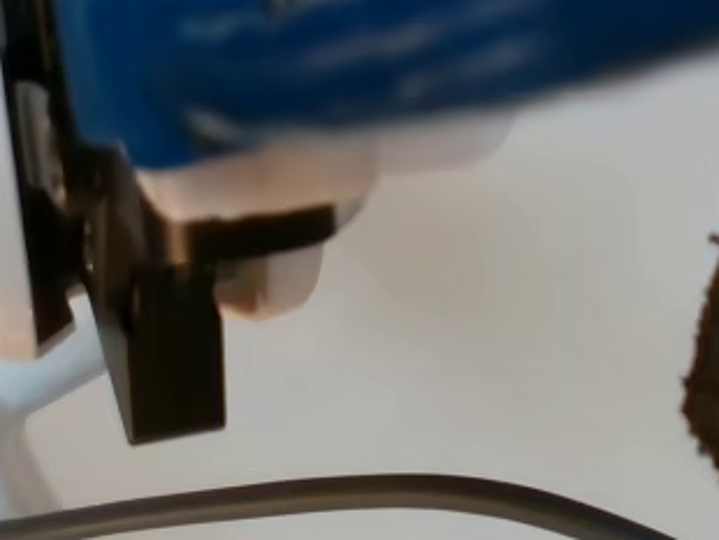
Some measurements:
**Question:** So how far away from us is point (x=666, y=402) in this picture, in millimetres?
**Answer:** 1350 millimetres

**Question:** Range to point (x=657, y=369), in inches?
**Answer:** 53.4 inches

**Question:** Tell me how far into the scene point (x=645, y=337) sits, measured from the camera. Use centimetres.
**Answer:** 136.3 centimetres

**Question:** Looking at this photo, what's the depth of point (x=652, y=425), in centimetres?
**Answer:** 134.6 centimetres

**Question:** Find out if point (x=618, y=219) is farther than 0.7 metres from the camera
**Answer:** yes

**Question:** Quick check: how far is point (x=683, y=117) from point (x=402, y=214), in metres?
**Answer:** 0.291 metres

